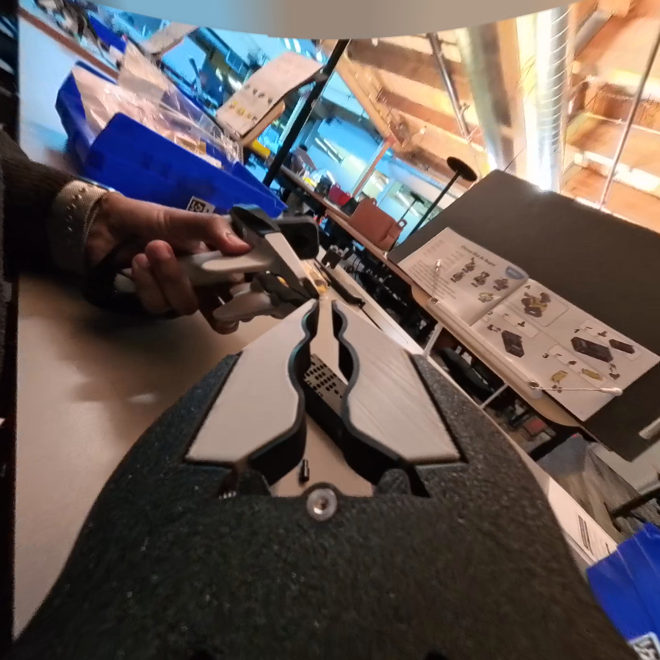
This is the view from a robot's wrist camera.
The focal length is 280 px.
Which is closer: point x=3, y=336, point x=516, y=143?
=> Point x=3, y=336.
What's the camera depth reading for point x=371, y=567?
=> 4.4 centimetres.
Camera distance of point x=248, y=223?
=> 21.0 centimetres.
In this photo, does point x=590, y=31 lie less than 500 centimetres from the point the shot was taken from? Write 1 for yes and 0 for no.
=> 1
